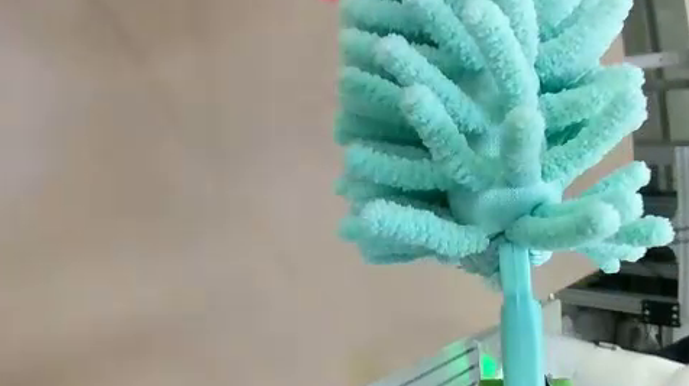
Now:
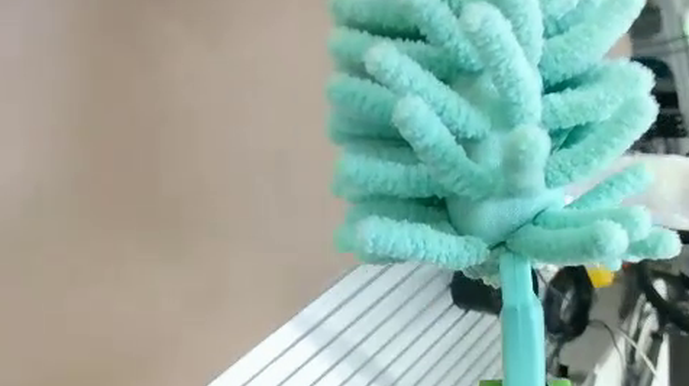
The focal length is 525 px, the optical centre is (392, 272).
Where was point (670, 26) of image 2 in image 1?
[684, 215]
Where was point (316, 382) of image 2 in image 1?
out of view
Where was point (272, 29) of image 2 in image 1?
[279, 172]
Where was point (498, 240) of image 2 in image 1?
moved
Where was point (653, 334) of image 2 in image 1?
out of view
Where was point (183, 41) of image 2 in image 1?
[190, 164]
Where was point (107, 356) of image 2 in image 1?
out of view
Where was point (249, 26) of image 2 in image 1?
[257, 164]
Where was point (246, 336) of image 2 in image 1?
out of view
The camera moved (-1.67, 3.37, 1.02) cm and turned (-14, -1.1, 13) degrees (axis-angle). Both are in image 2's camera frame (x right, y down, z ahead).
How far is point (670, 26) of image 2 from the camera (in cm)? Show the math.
In image 1: (684, 215)
Lens distortion: too large to triangulate
Depth ≈ 146.1 cm
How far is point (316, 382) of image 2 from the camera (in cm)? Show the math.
In image 1: out of view, so can't triangulate
Depth ≈ 61.3 cm
